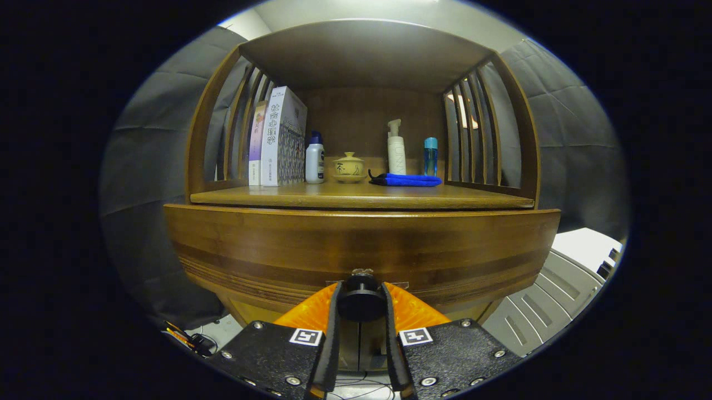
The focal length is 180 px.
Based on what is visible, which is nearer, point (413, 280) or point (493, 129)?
point (413, 280)

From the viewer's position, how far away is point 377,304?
0.377 feet

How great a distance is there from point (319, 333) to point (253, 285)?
0.452 feet

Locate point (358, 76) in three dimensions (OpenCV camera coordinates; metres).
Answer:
(-0.005, -0.437, 0.398)

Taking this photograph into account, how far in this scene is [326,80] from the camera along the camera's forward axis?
414mm

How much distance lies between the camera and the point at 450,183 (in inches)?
19.00

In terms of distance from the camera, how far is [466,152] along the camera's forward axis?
0.40 metres

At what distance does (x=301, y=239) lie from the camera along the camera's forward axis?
0.15m

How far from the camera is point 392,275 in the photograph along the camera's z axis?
0.16 meters

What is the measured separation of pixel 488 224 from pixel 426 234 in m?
0.07

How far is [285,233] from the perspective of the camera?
0.15m

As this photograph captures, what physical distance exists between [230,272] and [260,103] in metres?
0.42

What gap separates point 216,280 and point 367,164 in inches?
18.97

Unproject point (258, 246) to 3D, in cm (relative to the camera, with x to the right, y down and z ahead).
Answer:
(-10.0, 4.4, 15.5)

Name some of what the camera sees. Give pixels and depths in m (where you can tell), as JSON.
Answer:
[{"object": "folded cloth", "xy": [409, 180], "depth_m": 0.359}, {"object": "round dark knob", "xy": [360, 300], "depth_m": 0.116}, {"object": "worktop", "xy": [356, 196]}, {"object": "lidded cup", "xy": [349, 166], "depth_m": 0.399}, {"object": "bottle", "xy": [315, 159], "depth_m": 0.381}, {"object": "drawer", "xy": [356, 250], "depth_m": 0.155}]

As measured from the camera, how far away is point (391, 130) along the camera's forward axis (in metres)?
0.43

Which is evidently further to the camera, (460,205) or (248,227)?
(460,205)
